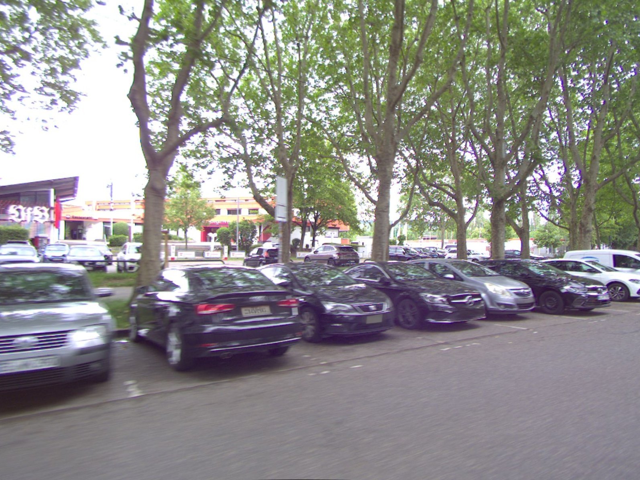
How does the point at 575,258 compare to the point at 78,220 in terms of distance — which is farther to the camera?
the point at 78,220

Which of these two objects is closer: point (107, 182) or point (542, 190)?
point (542, 190)

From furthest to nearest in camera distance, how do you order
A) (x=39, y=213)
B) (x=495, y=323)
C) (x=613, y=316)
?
1. (x=39, y=213)
2. (x=613, y=316)
3. (x=495, y=323)

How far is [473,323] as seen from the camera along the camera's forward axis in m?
8.67

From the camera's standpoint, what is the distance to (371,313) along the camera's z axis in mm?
6944

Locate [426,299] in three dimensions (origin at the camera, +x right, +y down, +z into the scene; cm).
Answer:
(215, 116, 810)

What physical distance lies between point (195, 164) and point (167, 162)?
43.7 ft

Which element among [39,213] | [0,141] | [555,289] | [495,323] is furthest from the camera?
[39,213]

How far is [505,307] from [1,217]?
1456 inches

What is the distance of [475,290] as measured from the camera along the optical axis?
820cm

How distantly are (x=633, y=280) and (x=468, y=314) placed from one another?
29.5 ft

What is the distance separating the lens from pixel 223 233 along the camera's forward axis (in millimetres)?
42633

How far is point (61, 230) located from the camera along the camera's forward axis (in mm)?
50011

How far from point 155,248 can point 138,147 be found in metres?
2.46

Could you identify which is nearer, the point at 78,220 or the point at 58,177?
the point at 58,177

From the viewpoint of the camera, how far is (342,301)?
684cm

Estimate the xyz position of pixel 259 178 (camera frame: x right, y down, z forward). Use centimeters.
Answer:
(-422, -409, 2709)

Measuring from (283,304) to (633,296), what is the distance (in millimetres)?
14098

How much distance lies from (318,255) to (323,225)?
26759 millimetres

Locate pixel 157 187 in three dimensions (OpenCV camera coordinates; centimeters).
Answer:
(-392, -123, 933)

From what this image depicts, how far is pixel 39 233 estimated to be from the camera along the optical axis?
111 ft

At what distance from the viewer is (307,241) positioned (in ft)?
171

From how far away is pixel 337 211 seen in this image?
4356 cm
